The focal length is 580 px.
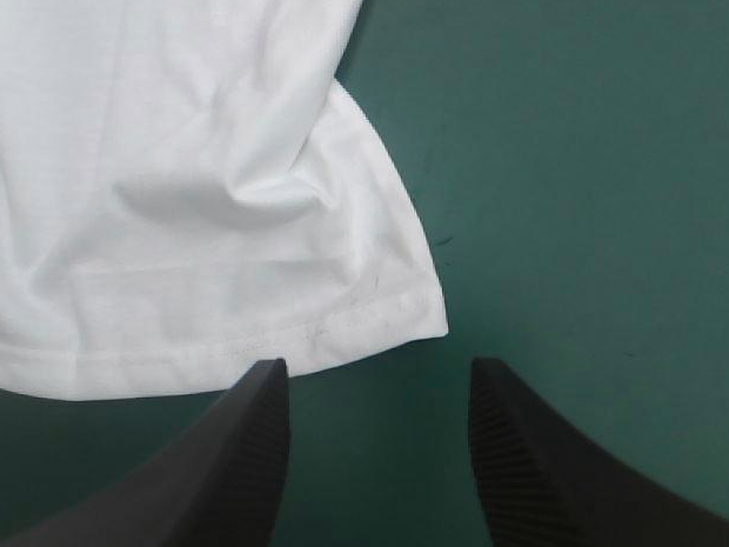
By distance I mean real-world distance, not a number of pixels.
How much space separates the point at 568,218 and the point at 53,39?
0.246 m

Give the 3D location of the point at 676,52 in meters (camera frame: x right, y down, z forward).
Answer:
(0.133, -0.095, 0.246)

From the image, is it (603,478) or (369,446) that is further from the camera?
(369,446)

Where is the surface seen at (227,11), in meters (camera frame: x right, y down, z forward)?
(-0.061, -0.116, 0.255)

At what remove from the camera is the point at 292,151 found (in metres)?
0.246

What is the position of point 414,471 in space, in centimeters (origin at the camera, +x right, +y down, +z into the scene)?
(2.1, 8.2, 24.6)

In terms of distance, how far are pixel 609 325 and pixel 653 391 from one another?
31 mm

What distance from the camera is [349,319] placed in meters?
0.245

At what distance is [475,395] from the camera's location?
0.115 m

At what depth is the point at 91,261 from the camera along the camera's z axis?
262 millimetres

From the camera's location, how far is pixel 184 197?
0.254m

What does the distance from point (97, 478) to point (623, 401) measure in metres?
0.225

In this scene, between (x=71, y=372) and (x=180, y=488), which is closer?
(x=180, y=488)

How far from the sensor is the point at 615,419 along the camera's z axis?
9.47 inches

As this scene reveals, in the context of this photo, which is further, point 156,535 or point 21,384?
point 21,384

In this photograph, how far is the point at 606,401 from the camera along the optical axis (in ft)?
0.791

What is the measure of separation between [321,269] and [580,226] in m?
0.111

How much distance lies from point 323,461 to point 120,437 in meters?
0.089

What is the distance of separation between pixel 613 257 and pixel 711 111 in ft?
0.245

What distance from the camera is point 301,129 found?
0.244 metres

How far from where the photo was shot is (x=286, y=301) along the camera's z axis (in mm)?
252
